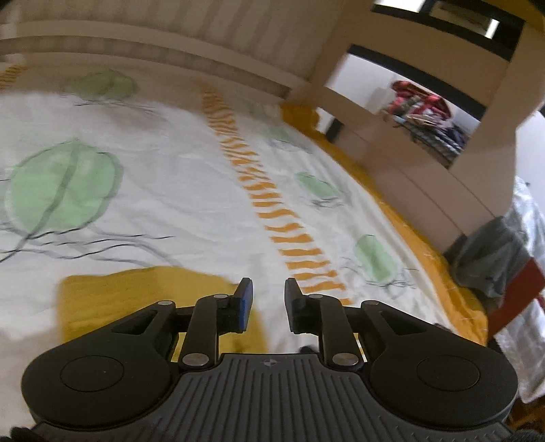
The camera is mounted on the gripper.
> How far is the point at (359, 109) from where the picture was taken in cm?
93.3
> Tell me the distance between the point at (375, 26) and the point at (359, 109). Use cm.
43.9
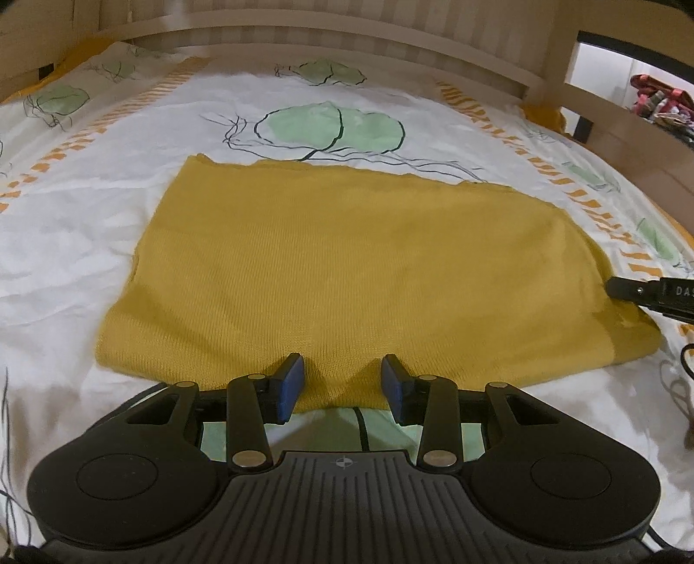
> How far is the point at (269, 399) from where the picture was taken in cm?
9.6
> Tell me the distance between the point at (454, 493) and the point at (235, 383). Use cm.
7.2
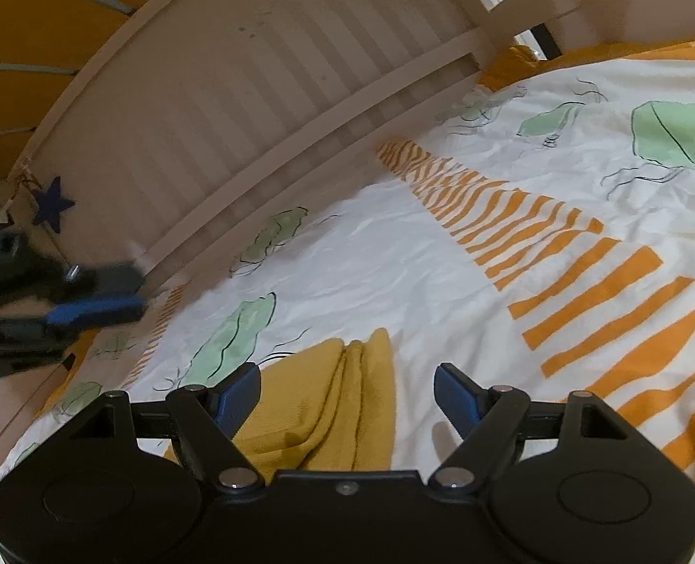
> How far is the point at (208, 211) from where the picture was taken in cm?
121.0
> Tell me the distance between the point at (208, 211) and the point at (215, 82). Use cm.
45.9
